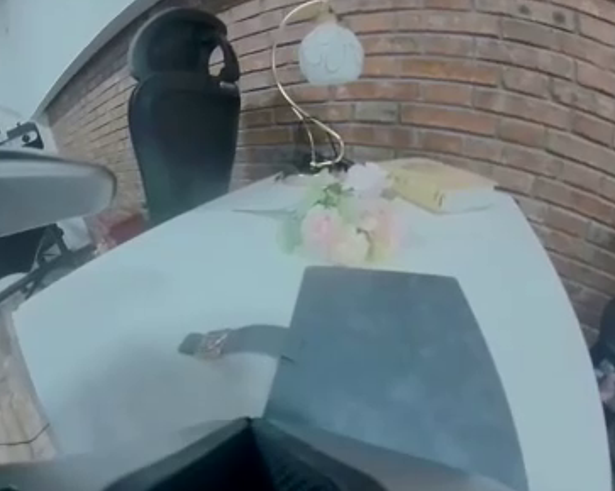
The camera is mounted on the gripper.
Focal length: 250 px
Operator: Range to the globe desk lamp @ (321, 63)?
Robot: Roughly 47.4 cm.
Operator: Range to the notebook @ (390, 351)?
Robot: Roughly 16.9 cm.
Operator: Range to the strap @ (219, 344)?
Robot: Roughly 18.2 cm.
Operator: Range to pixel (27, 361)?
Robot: Roughly 13.9 cm.
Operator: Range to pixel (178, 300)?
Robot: Roughly 23.2 cm.
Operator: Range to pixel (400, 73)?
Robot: Roughly 60.6 cm.
